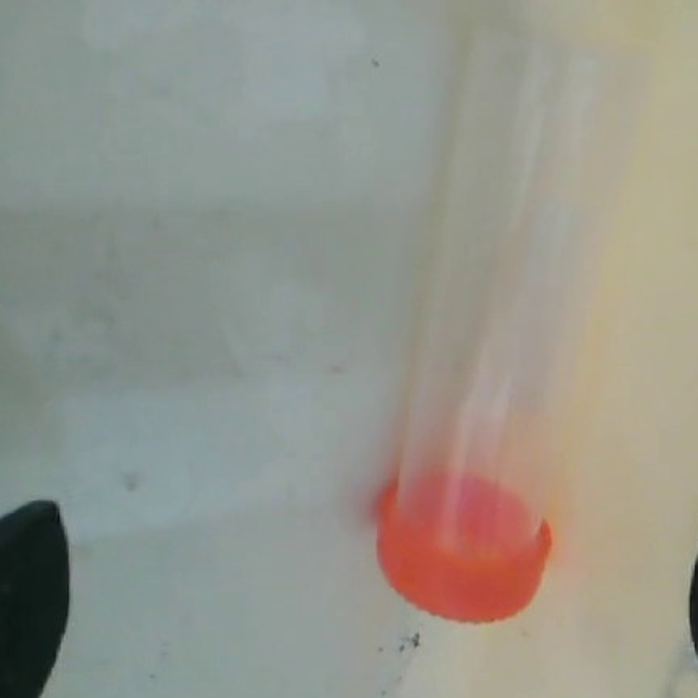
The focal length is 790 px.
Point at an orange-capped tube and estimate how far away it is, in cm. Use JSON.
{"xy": [466, 538], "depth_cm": 15.4}
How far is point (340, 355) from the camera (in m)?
0.141
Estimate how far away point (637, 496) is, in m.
0.138
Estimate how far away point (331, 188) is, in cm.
12.6
